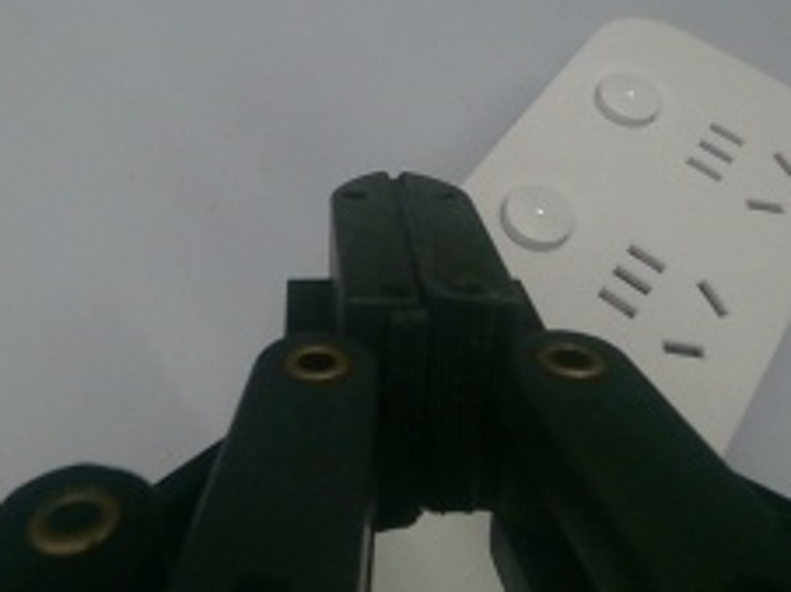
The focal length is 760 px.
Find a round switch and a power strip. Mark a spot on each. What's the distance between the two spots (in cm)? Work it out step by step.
Round switch: pixel (537, 208), depth ~ 15.9 cm
Power strip: pixel (659, 190), depth ~ 16.5 cm
Offset across the image ~ 2.9 cm
Depth offset = 16.5 - 15.9 = 0.6 cm
Straight-line distance = sqrt(offset across the image**2 + depth offset**2) = sqrt(2.9**2 + 0.6**2) = 3.0 cm
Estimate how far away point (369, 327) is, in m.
0.077
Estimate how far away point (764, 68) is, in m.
0.232
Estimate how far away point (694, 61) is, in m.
0.187
